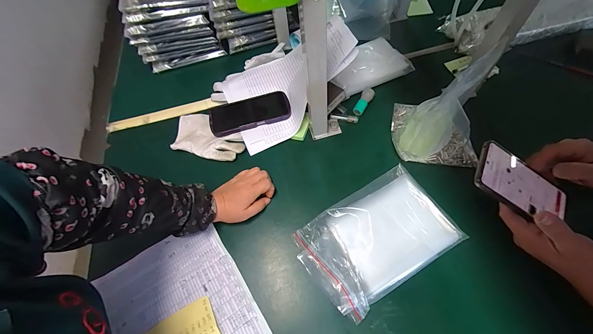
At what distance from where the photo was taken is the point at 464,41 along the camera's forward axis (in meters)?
0.626

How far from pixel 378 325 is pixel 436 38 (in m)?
0.663

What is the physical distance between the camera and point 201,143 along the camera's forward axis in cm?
55.0

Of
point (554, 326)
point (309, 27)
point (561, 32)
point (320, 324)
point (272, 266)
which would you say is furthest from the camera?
point (561, 32)

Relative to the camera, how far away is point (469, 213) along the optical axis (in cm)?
66.2

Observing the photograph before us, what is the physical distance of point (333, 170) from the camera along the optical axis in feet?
1.635

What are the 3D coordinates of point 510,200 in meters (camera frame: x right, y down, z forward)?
(0.302, 0.047, 0.377)

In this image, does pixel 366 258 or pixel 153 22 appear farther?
pixel 153 22

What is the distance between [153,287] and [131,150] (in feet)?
0.985

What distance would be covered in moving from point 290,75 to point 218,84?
0.566ft

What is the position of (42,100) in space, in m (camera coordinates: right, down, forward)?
(-1.401, -0.369, 1.467)

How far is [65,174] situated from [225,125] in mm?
322

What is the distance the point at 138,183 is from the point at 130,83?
1.737ft

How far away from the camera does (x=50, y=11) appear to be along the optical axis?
119.2cm

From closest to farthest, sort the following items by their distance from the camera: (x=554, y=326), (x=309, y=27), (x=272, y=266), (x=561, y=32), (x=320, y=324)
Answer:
(x=309, y=27), (x=320, y=324), (x=272, y=266), (x=554, y=326), (x=561, y=32)

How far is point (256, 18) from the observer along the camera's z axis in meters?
0.659

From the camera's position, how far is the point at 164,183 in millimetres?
381

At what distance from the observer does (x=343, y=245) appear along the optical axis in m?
0.423

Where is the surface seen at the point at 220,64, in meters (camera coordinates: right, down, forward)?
(-0.209, -0.283, 0.735)

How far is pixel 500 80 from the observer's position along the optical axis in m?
0.603

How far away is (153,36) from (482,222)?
0.922 metres

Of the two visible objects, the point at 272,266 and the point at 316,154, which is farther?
the point at 316,154

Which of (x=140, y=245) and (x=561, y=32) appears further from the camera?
(x=561, y=32)
